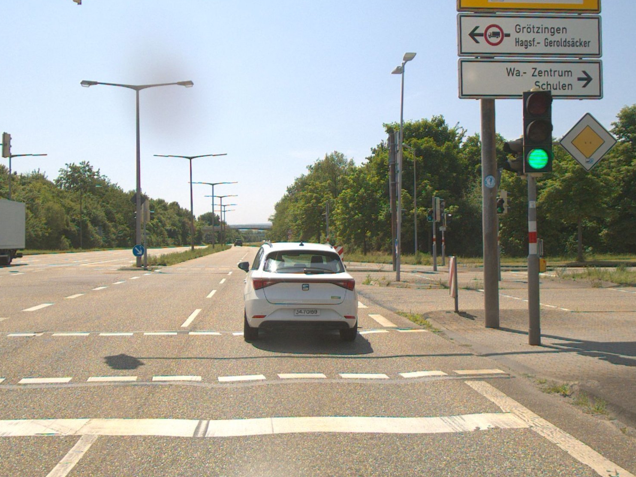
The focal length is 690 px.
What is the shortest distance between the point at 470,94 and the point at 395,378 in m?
5.95

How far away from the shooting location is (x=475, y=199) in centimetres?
6002

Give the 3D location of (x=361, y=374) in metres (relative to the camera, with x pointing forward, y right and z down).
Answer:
(7.88, 0.50, 1.47)

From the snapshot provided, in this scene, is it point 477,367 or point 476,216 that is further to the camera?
point 476,216

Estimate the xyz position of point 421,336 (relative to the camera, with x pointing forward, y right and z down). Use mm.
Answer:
(11046, 1636, 1474)

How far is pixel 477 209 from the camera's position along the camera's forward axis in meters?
57.3

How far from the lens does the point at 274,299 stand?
9.53 meters

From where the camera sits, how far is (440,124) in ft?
194

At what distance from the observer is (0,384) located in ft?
23.4

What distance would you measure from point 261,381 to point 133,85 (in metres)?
30.0

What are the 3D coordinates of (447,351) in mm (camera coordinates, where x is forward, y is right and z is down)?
(9629, 1786, 1476)

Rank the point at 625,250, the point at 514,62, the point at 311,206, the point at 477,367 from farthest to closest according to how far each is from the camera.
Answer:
the point at 311,206
the point at 625,250
the point at 514,62
the point at 477,367

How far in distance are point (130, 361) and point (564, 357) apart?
18.0ft

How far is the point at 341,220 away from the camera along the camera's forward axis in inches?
2353

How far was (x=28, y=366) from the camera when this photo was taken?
26.7 feet

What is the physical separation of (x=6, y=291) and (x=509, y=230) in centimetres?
4089

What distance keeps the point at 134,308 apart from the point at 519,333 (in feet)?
27.0

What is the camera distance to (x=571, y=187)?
144 ft

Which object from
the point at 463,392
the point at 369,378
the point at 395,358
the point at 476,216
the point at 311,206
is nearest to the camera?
the point at 463,392

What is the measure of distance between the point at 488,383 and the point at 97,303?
11.1m

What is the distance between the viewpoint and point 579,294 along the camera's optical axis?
1910 centimetres

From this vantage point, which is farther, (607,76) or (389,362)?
(607,76)

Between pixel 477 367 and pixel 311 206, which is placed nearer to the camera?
pixel 477 367
